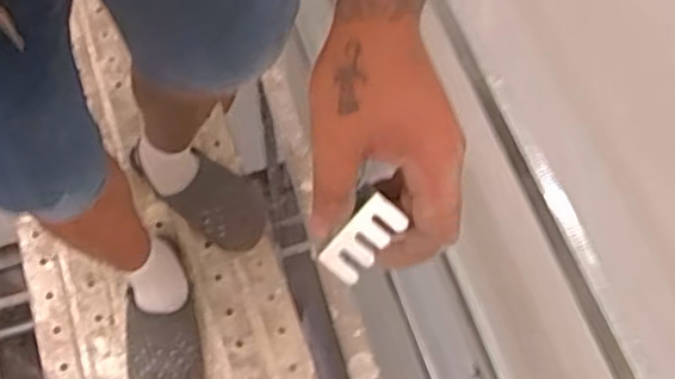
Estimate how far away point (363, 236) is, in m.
0.406
